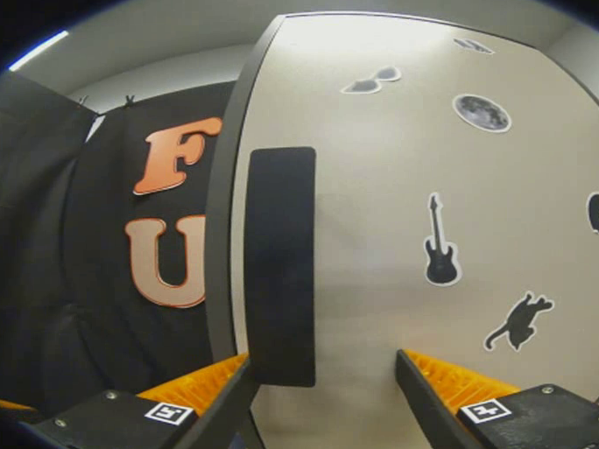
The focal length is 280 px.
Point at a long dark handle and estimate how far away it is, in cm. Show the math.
Pixel: (280, 264)
Endpoints: (244, 266), (313, 266)
Size in pixels = 313 - 244 = 69 px
Physical size ≈ 3.1 cm
Distance from the camera = focal length · physical size / size in pixels = 280 · 3.1 / 69 = 12.6 cm
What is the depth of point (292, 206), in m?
0.121
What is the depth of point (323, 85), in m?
0.174
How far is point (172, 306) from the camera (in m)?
0.696
